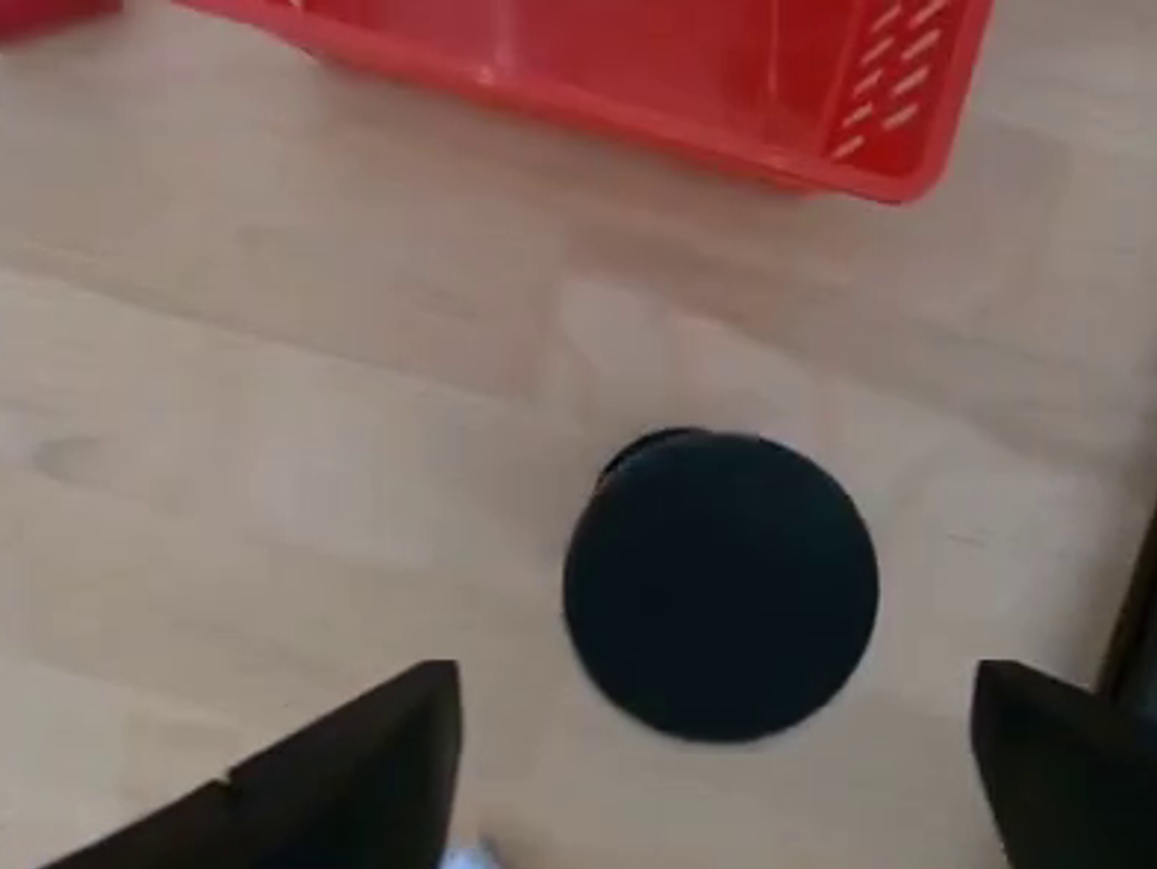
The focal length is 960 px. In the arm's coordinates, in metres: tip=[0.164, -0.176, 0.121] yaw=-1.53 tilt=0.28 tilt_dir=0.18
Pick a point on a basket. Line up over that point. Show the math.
Basket: at (790, 89)
Where the gripper would land: (699, 636)
Error right in the image ≈ 0.025 m
Error up in the image ≈ 0.113 m
Image right, in the arm's axes = (cos(yaw), sin(yaw)) = (cos(-1.53), sin(-1.53)) = (0.041, -0.999)
Image up, in the arm's axes = (-sin(yaw), cos(yaw)) = (0.999, 0.041)
Move = error right * image right + error up * image up = 0.025 * (0.041, -0.999) + 0.113 * (0.999, 0.041) = (0.114, -0.020) m
New position = tip + move = (0.164, -0.176) + (0.114, -0.020) = (0.278, -0.196) m
Distance to move = sqrt(0.114^2 + (-0.020)^2) = 0.116 m
Already lined up (within 0.02 m)? 0.116 >= 0.02, so no
